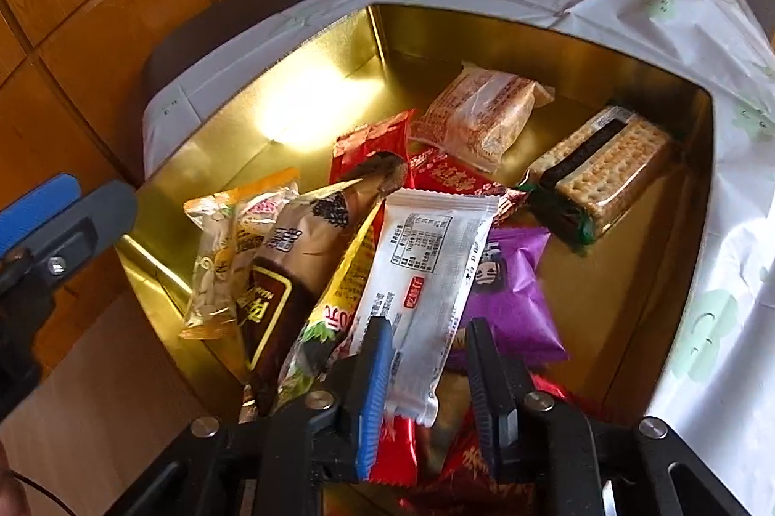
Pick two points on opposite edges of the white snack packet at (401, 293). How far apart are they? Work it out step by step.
Real span ≈ 3.7 cm
Edge pixels: (367, 283), (462, 311)
Span in the image = √((462 − 367)² + (311 − 283)²) = 99 px
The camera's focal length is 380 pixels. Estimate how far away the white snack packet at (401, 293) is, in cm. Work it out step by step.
Depth = focal length × real span ÷ span in the image = 380 × 3.7 ÷ 99 = 14.2 cm
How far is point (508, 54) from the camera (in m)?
0.250
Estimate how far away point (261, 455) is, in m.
0.063
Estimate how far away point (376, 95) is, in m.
0.280
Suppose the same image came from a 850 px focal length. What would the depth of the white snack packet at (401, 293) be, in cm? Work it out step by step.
Depth = focal length × real span ÷ span in the image = 850 × 3.7 ÷ 99 = 31.8 cm
